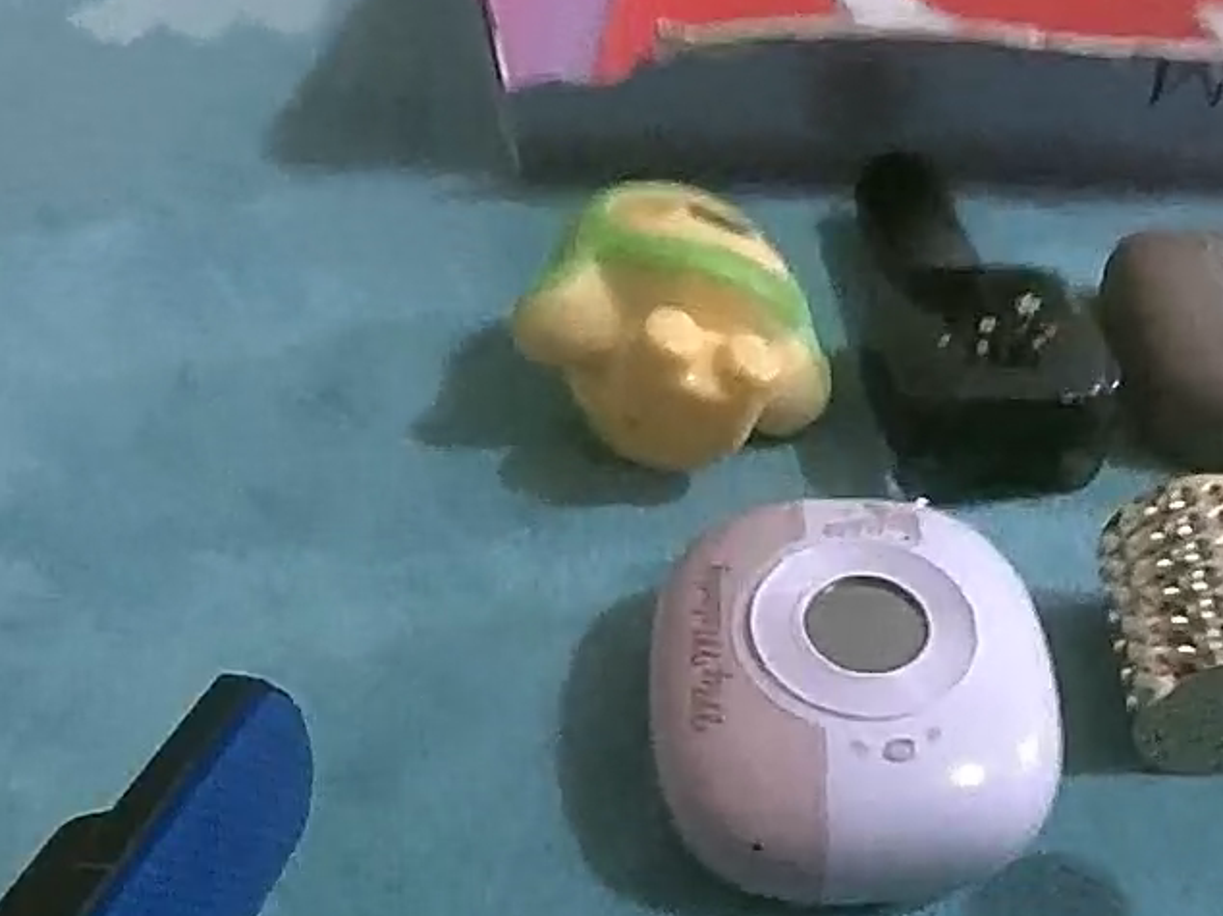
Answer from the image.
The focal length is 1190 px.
1. In top-left-origin pixel coordinates, would checking whether the y of the gold studded cylinder seen at <1210, 629> is below the y of the yellow-green toy numerically return true?
no
2. Sweeping sideways from the photo's centre, which direction gets you to the edge without ever passing the gold studded cylinder seen at <1210, 629>, right or left?
left
3. Moving the gold studded cylinder seen at <1210, 629> the least distance sideways to touch a side border, which border, left or right, would it touch?
right
